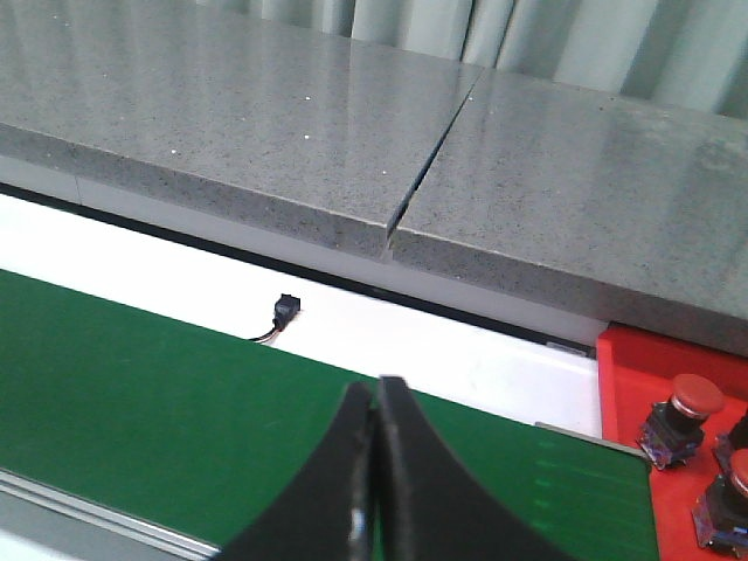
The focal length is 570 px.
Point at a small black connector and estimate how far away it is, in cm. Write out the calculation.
Pixel: (289, 304)
Opposite edges: (273, 324), (295, 296)
Size in pixels = √((295 − 273)² + (324 − 296)²) = 36 px
Actual size ≈ 3.6 cm
Distance from the camera = focal length × actual size ÷ size in pixels = 570 × 3.6 ÷ 36 = 57.0 cm
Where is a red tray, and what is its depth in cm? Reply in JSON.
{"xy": [639, 361], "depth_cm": 54.9}
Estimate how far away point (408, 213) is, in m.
0.564
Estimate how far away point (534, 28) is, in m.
1.022
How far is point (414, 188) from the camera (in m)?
0.615
